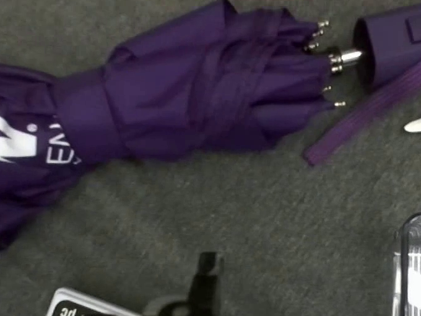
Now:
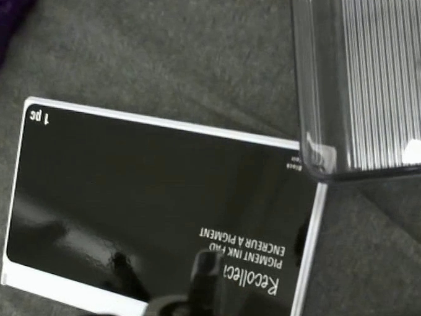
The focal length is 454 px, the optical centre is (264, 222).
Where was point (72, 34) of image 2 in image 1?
[117, 222]
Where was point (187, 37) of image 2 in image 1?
[246, 259]
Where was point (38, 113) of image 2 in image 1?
[71, 311]
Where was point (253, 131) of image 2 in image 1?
out of view
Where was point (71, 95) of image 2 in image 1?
[104, 286]
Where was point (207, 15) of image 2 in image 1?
[270, 243]
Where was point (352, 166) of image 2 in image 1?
out of view
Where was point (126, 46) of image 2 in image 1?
[178, 251]
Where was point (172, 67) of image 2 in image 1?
[225, 285]
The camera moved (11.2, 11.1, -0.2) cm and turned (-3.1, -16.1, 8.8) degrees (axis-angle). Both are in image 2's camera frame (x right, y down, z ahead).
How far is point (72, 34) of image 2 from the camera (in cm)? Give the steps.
In image 1: (117, 222)
Lens distortion: small
Corrected for the turn = (117, 222) rotated by (3.1, 16.1, -8.8) degrees = (249, 210)
Shift in x = 249 − 72 = 177 px
Pixels from centre = 249 − 264 = -15 px
Depth = (focal length × move right − pixels from centre × move ahead) / shift = (454 × 11.2 − (-15) × (-0.2)) / 177 = (5084.8 − 3) / 177 = 5081.8 / 177 = 28.7 cm
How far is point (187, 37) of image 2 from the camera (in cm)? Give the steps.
In image 1: (246, 259)
Lens distortion: small
Corrected for the turn = (246, 259) rotated by (3.1, 16.1, -8.8) degrees = (379, 227)
Shift in x = 379 − 187 = 192 px
Pixels from centre = 379 − 264 = 115 px
Depth = (focal length × move right − pixels from centre × move ahead) / shift = (454 × 11.2 − 115 × (-0.2)) / 192 = (5084.8 − (-23)) / 192 = 5107.8 / 192 = 26.6 cm
